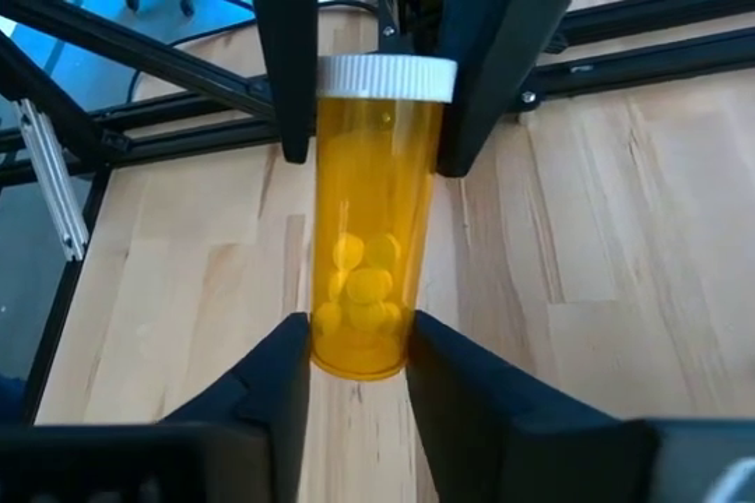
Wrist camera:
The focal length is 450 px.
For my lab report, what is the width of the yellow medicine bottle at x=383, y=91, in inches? Best guess: 0.9 in.
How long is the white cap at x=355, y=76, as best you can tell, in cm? Somewhere around 2.4 cm.
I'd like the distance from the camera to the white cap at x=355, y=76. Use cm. Roughly 7.8 cm.
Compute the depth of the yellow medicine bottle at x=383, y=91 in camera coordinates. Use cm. Its depth is about 7.8 cm.
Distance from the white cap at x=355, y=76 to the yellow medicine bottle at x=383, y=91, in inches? ~0.2 in
